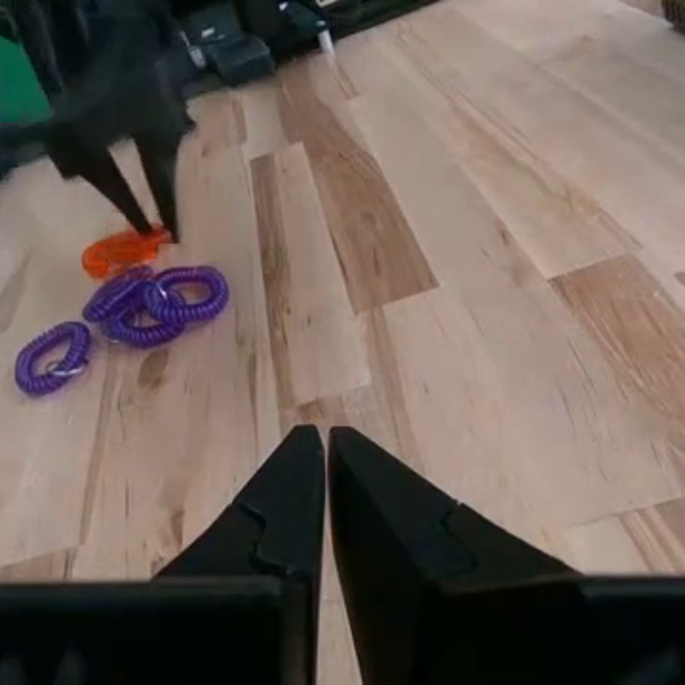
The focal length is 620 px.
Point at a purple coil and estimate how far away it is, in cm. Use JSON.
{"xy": [37, 383], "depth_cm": 34.7}
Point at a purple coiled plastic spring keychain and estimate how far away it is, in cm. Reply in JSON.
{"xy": [117, 293], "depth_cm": 36.5}
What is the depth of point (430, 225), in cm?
33.8
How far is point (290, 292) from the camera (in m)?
0.338
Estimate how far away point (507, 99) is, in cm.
41.8
